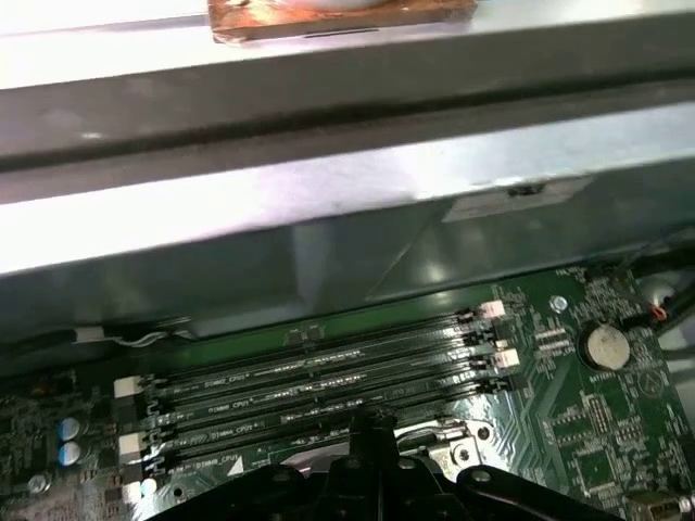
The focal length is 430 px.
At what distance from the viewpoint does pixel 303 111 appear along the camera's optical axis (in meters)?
0.044

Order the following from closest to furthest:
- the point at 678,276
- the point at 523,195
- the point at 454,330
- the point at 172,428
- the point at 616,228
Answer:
the point at 523,195 < the point at 616,228 < the point at 172,428 < the point at 454,330 < the point at 678,276

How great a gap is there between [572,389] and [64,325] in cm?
20.2

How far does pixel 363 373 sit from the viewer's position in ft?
0.607

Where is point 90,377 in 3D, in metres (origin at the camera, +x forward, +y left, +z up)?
(0.176, 0.106, -0.046)

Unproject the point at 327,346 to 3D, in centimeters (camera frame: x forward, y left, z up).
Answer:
(18.7, 0.8, -3.5)

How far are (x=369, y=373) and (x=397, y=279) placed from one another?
2.08 inches

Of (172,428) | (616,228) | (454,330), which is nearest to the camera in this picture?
(616,228)

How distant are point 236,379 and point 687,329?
23.0 cm

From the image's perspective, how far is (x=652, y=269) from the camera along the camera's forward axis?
0.750ft

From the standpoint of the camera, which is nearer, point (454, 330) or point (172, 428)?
point (172, 428)

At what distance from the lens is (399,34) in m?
0.253

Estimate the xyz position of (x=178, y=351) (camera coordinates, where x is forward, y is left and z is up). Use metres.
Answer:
(0.182, 0.071, -0.036)

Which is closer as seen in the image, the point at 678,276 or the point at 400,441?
the point at 400,441

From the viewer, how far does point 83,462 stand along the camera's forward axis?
16.8cm

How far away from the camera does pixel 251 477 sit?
0.104 metres

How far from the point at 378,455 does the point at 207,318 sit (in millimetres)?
80

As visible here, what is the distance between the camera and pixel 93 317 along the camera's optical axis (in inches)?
4.93

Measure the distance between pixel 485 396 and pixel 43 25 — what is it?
29.7 cm

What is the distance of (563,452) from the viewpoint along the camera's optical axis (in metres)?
0.186

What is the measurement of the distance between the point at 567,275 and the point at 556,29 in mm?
181

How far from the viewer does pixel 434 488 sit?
98mm

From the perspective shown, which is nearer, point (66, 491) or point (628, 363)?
point (66, 491)
